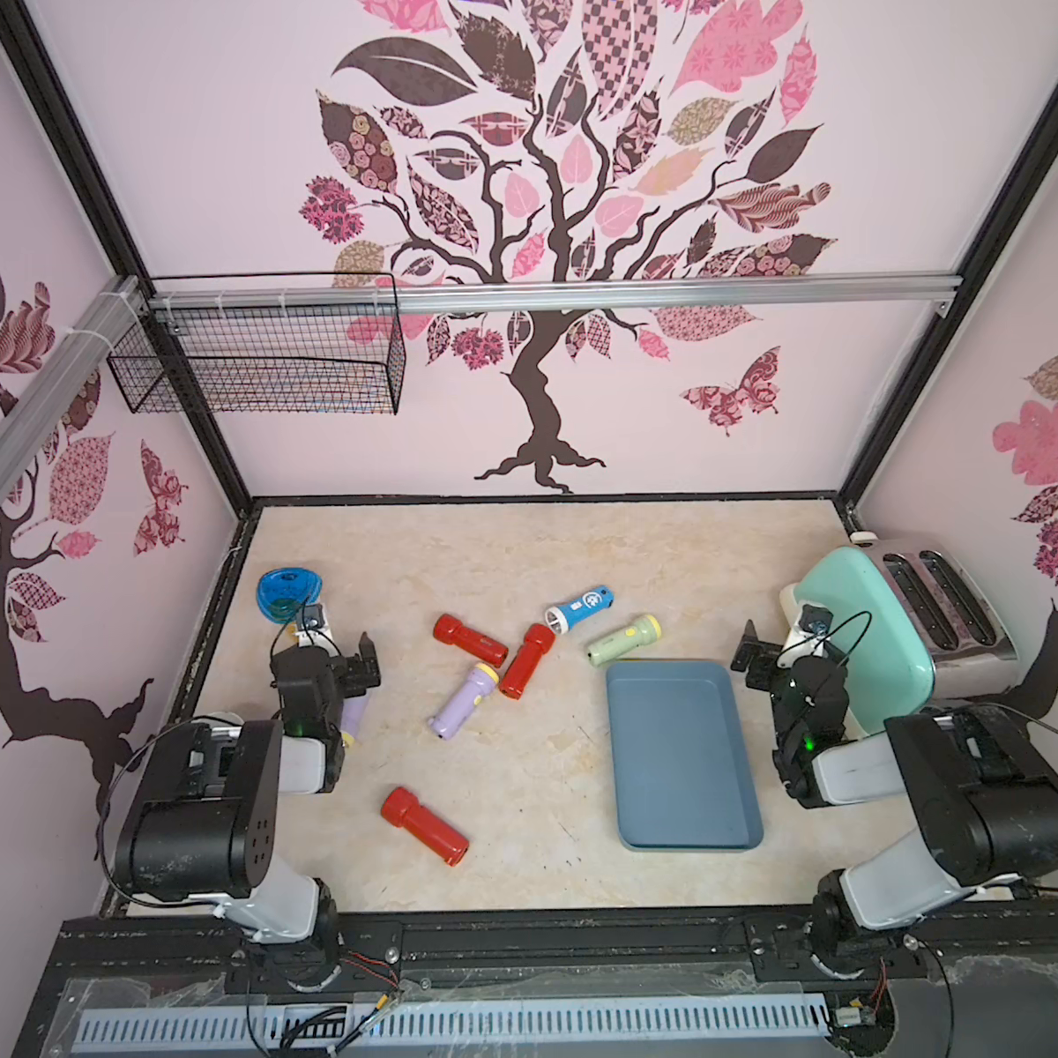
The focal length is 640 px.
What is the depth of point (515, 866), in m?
0.819
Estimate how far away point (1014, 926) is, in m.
0.782
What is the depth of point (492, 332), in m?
1.030
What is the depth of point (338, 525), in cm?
121.0
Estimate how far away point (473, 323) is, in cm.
101.0
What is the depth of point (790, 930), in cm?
76.4
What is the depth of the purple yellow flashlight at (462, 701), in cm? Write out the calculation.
Endpoints: (431, 735), (492, 667)
Real size ≈ 12.9 cm
Size in pixels = √((492 - 431)² + (735 - 667)²) = 91 px
Depth = focal length · real size / size in pixels = 640 · 12.9 / 91 = 90.7 cm
